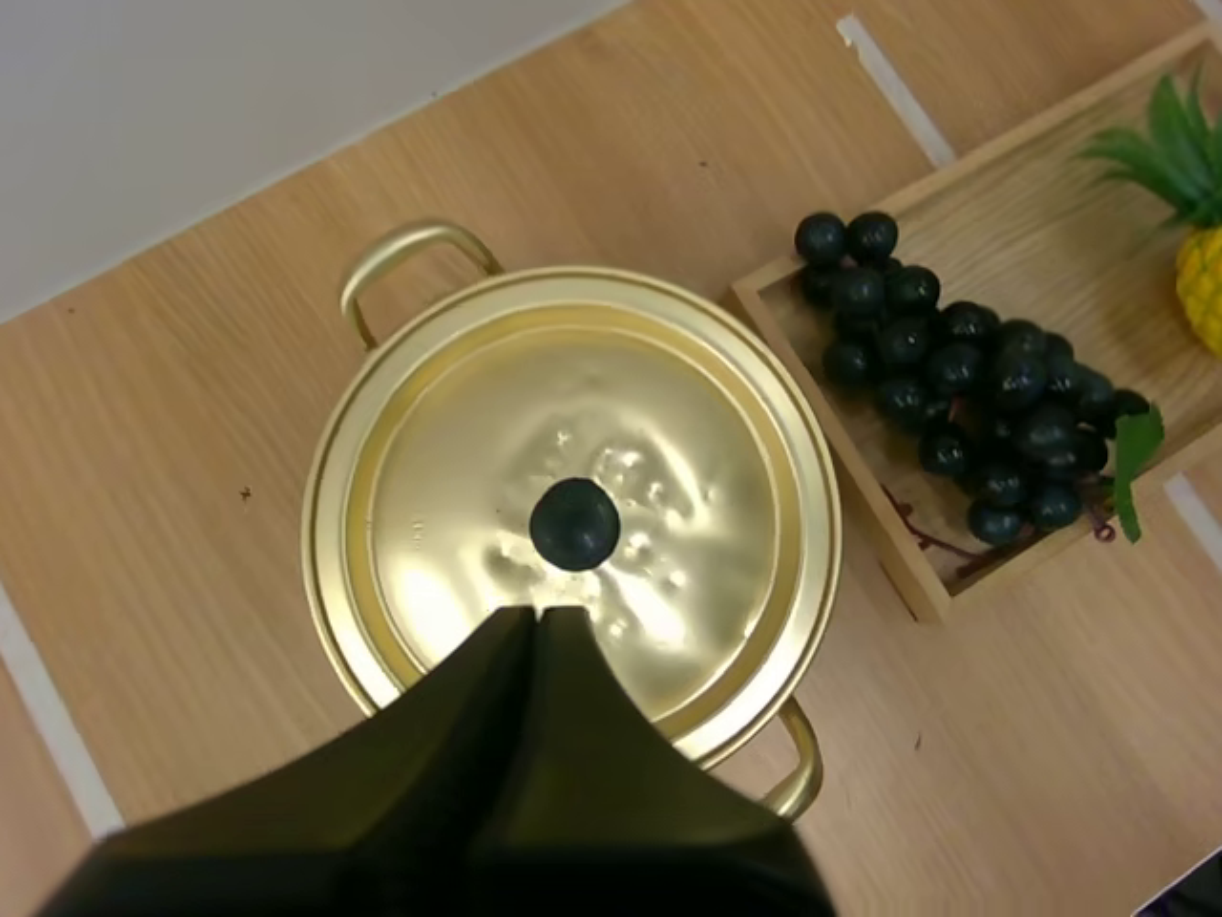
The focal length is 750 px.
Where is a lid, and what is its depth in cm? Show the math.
Pixel: (478, 461)
Opposite edges: (316, 453), (840, 549)
Span in pixels = √((840 - 316)² + (549 - 453)²) = 533 px
Physical span ≈ 17.0 cm
Depth = focal length × physical span / span in pixels = 750 × 17.0 / 533 = 23.9 cm
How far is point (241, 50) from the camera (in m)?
0.26
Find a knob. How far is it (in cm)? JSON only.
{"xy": [571, 522], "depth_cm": 21.0}
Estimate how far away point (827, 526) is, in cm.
24.1
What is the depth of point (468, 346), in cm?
24.4
